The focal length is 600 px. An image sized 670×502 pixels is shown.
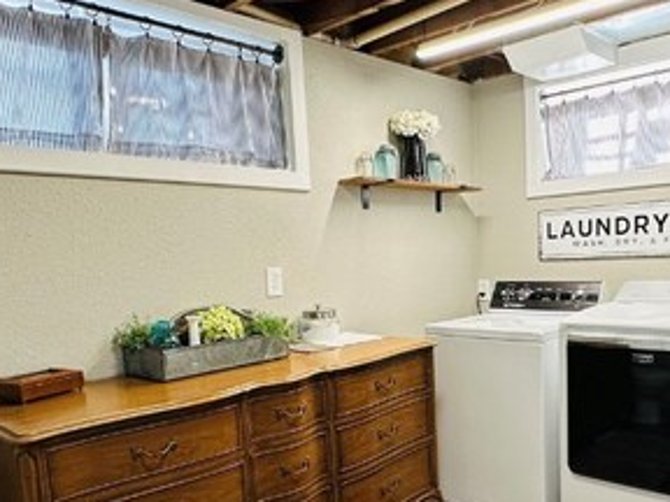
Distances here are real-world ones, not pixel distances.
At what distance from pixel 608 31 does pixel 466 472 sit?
7.30 feet

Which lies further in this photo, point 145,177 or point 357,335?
point 357,335

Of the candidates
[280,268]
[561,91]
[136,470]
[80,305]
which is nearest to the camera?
[136,470]

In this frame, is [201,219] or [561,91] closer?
[201,219]

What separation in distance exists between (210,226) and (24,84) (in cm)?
76

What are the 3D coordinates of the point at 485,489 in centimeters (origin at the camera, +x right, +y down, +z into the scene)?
(73, 115, 266)

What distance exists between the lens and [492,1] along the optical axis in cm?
275

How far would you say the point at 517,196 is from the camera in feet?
11.3

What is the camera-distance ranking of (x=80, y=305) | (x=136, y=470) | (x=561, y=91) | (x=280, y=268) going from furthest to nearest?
(x=561, y=91), (x=280, y=268), (x=80, y=305), (x=136, y=470)

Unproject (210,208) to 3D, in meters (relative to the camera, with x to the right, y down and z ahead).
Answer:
(-0.48, -0.15, 2.56)

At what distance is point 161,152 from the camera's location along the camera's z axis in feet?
8.27

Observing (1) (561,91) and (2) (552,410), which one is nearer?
(2) (552,410)

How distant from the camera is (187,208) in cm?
250

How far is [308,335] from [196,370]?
0.62m

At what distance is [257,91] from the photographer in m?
2.82

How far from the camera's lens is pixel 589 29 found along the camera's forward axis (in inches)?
105

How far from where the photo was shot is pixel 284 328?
2.46m

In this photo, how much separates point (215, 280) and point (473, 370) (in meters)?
1.22

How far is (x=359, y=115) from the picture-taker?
3118 mm

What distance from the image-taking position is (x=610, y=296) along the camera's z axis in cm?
295

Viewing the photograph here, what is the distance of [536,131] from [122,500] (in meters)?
2.77

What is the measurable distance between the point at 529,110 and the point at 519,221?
2.04 ft

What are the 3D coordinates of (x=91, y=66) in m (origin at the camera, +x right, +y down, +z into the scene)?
(-0.85, -0.64, 2.42)
